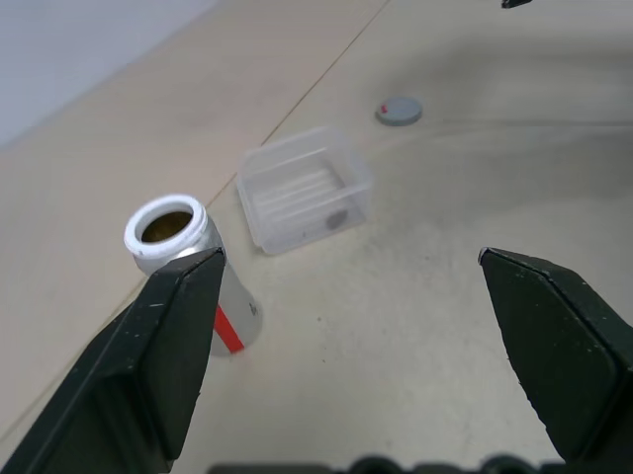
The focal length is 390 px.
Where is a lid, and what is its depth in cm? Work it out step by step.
Location: (398, 111)
Edges: (376, 111), (421, 111)
Apparent size = 421 - 376 = 45 px
Real size ~ 4.7 cm
Depth = focal length * real size / apparent size = 390 * 4.7 / 45 = 40.7 cm
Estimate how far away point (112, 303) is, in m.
0.299
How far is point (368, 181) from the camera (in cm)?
31.0
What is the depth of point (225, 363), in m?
0.259
